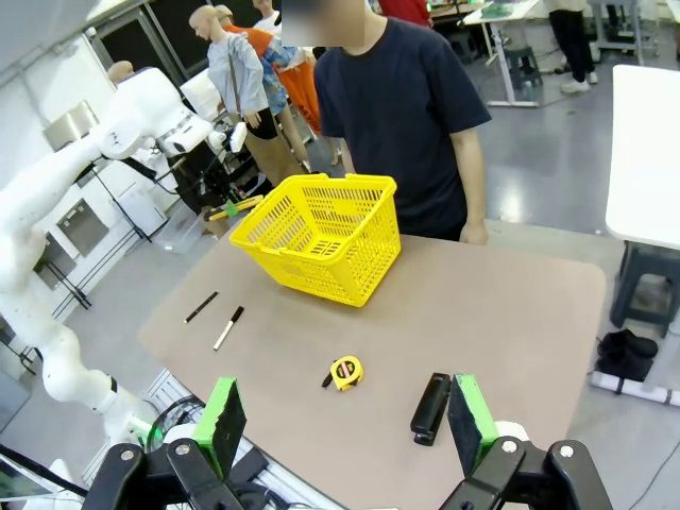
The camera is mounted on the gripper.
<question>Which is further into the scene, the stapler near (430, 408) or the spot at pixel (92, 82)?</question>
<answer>spot at pixel (92, 82)</answer>
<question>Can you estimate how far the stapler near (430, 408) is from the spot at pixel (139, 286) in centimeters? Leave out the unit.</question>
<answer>341.4</answer>
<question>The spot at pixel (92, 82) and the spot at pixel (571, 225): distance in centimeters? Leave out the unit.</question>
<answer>452.9</answer>
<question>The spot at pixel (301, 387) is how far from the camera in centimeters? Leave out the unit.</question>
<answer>74.1</answer>
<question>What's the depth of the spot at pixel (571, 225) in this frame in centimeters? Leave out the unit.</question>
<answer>192.9</answer>
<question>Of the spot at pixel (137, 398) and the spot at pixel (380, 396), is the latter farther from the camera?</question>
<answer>No</answer>
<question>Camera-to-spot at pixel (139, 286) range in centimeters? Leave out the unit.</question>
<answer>330.0</answer>
